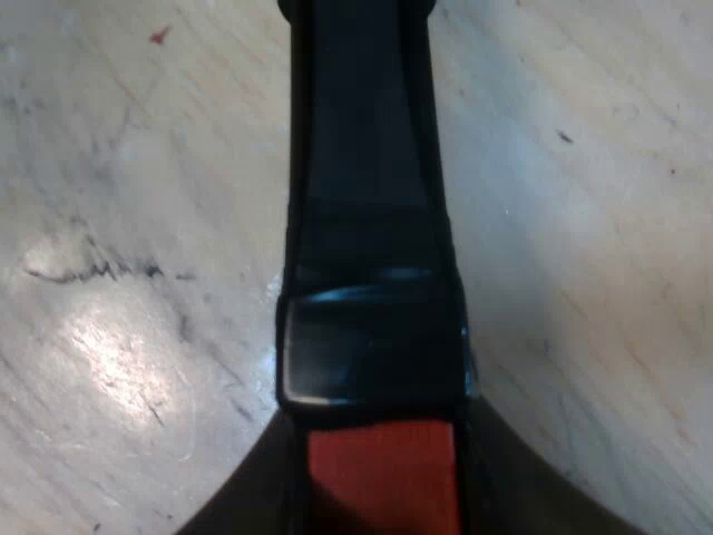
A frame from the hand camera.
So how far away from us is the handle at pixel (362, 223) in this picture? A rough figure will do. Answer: 4 inches.
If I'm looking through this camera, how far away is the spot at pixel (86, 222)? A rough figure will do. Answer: 7 inches.
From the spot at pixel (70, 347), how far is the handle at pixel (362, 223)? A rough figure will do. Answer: 4 inches.
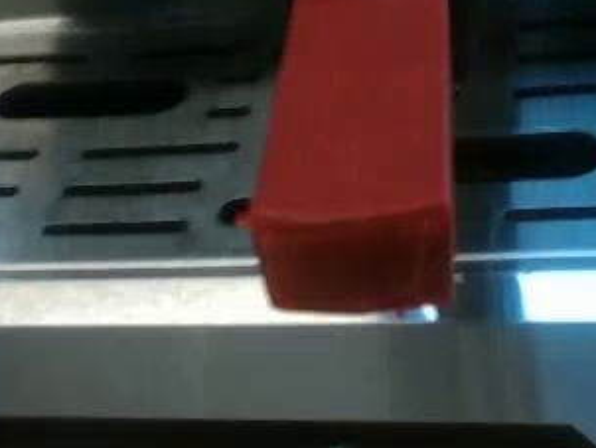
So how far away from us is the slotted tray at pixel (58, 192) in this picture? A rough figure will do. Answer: 12 inches.
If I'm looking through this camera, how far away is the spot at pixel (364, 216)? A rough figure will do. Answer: 5 inches.
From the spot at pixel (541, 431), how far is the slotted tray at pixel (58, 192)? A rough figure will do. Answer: 5 inches.
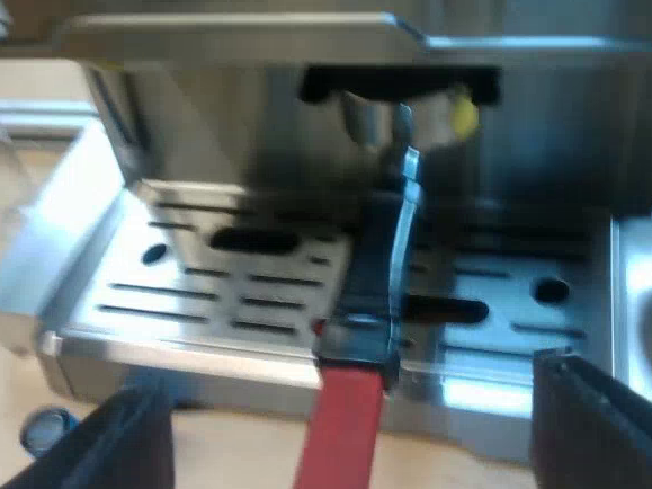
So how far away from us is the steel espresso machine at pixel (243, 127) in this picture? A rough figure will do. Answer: 15 inches.
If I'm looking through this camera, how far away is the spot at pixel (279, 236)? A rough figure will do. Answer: 16 inches.
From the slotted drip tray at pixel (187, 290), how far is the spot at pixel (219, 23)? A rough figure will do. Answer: 8 inches.
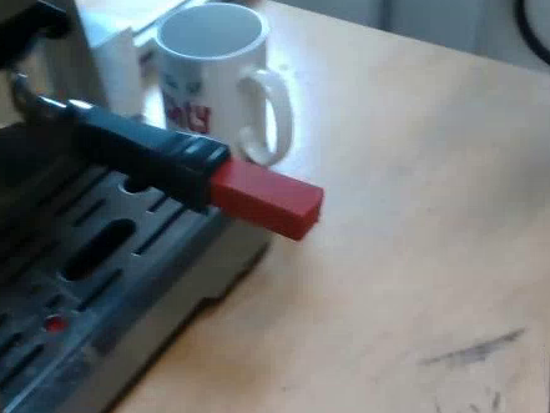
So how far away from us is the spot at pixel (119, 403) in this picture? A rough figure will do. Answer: 16 inches.
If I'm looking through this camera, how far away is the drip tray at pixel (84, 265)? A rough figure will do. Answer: 17 inches.
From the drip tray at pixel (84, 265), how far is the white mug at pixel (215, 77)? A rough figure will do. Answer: 7 inches.
